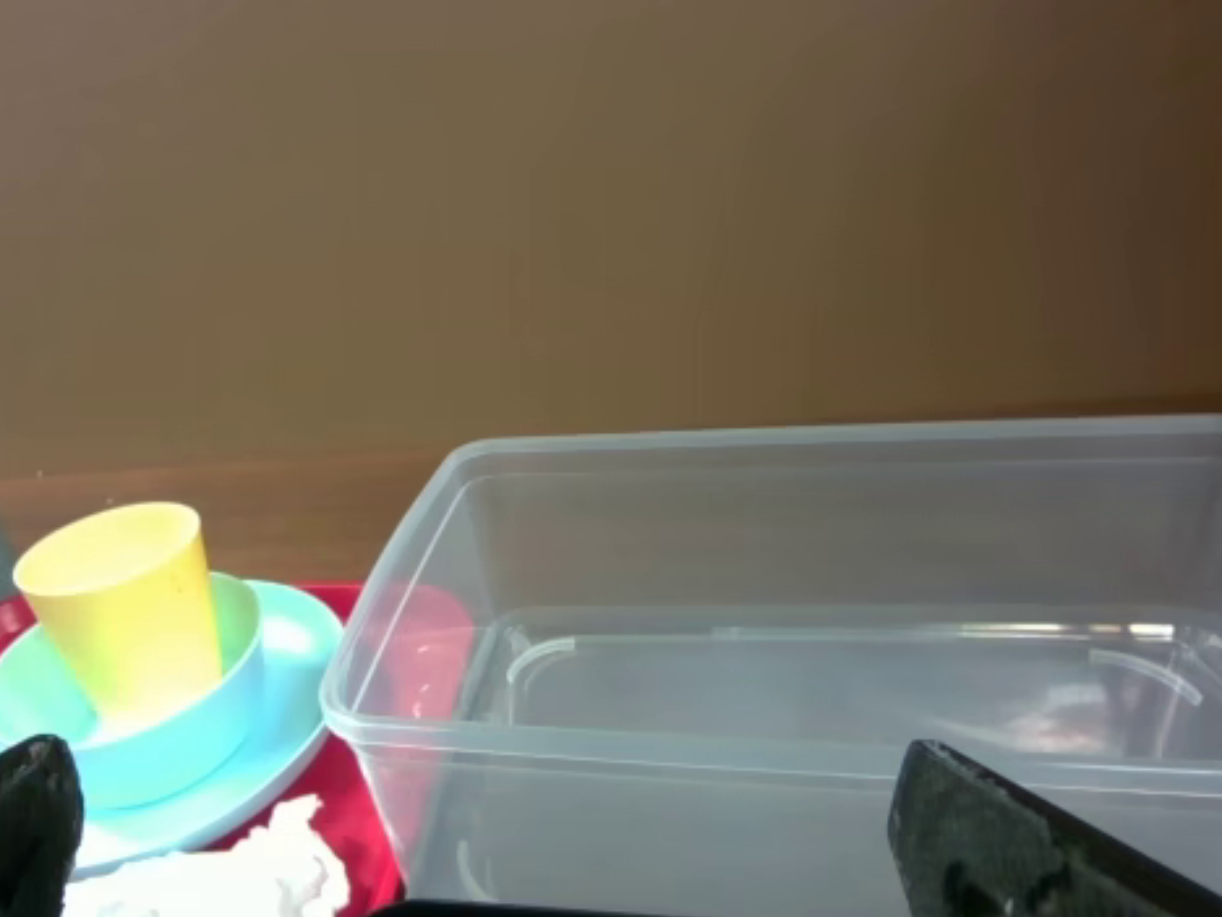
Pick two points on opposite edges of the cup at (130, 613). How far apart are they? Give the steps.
Physical size ≈ 6.5 cm
Opposite edges: (57, 650), (207, 576)
Apparent size = √((207 − 57)² + (650 − 576)²) = 167 px
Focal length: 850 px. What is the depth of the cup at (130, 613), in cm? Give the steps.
Depth = focal length × physical size ÷ apparent size = 850 × 6.5 ÷ 167 = 33.1 cm
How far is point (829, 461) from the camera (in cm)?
34.6
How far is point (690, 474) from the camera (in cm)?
36.1
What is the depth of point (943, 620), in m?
0.366
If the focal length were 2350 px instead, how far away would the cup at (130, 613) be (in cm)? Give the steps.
Depth = focal length × physical size ÷ apparent size = 2350 × 6.5 ÷ 167 = 91.5 cm
